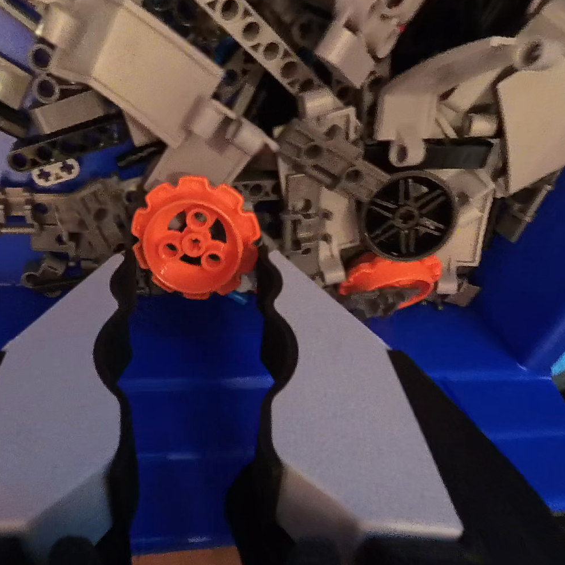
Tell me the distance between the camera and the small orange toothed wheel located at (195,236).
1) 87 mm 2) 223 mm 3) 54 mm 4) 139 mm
4)
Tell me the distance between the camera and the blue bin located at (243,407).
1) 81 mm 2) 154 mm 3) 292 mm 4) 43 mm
2)
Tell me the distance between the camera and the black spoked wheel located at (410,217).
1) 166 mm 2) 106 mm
1)
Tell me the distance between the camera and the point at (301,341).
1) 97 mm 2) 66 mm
1)
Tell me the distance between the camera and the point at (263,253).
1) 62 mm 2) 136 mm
2)
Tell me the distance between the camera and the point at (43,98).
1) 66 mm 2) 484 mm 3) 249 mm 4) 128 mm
4)
